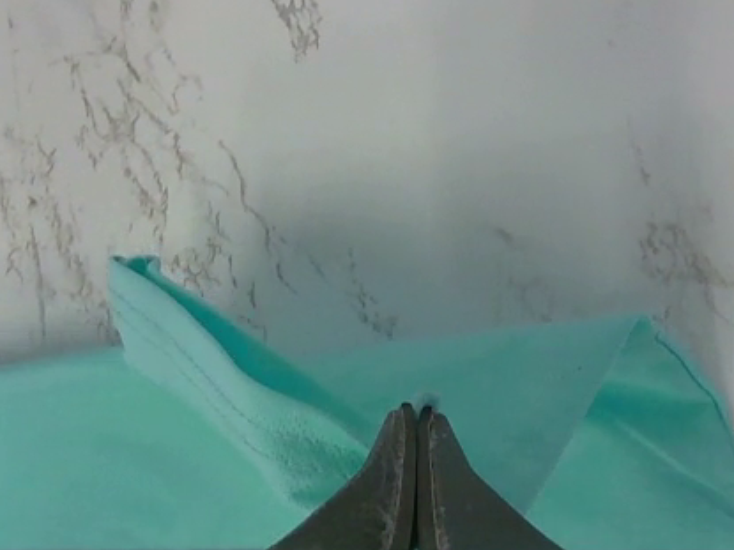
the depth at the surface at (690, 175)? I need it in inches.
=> 8.3
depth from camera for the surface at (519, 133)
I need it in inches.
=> 9.3
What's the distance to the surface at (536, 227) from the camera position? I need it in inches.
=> 9.1
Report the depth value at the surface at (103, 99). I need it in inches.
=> 12.4
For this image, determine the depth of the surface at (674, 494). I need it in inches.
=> 8.1
